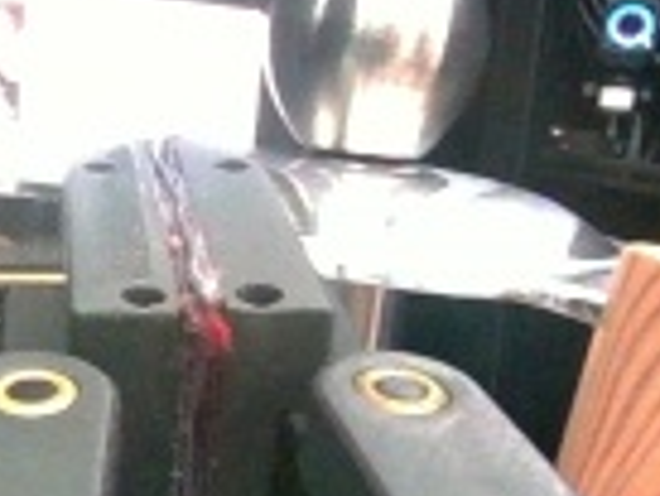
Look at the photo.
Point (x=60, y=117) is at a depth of 1.65 m.
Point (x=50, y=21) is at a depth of 1.62 m.
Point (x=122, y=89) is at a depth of 1.71 m.
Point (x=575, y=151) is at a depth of 1.54 m.
